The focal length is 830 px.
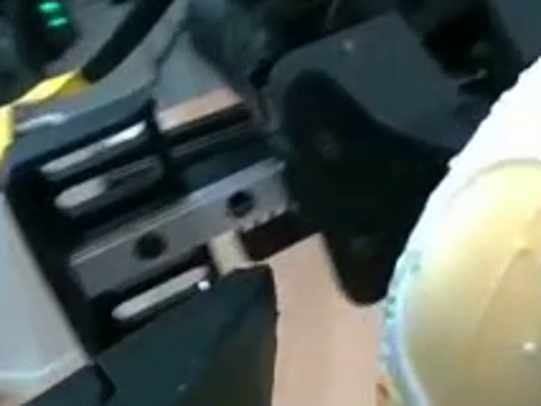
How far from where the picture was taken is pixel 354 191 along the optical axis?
16.4cm

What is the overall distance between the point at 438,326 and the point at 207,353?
0.090ft

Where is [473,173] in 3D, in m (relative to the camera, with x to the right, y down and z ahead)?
(0.023, -0.003, 0.093)

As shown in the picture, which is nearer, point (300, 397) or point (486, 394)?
point (486, 394)

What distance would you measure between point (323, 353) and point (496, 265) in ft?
1.279

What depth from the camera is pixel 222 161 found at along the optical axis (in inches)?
7.12

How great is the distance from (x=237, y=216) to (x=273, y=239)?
0.034 ft

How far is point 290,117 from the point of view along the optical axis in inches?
6.29

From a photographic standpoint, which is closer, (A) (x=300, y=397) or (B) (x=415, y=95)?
(B) (x=415, y=95)

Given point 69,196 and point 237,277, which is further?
point 69,196

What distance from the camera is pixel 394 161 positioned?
0.512ft

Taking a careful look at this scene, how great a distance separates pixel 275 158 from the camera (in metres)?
0.181

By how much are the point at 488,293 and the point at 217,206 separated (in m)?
0.096

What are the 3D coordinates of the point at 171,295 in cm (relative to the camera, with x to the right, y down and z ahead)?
(-2.0, 1.9, 18.2)

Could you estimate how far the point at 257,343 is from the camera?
96 millimetres

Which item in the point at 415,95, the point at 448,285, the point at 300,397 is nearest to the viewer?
the point at 448,285

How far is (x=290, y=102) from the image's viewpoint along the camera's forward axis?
0.159 meters

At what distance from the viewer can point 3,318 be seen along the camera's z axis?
0.521m

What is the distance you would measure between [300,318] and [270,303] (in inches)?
16.05

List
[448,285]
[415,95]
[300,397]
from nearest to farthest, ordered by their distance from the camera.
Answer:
1. [448,285]
2. [415,95]
3. [300,397]

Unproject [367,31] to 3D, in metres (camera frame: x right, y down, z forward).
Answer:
(0.020, -0.035, 0.166)

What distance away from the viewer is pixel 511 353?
0.089 metres

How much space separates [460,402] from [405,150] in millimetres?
67
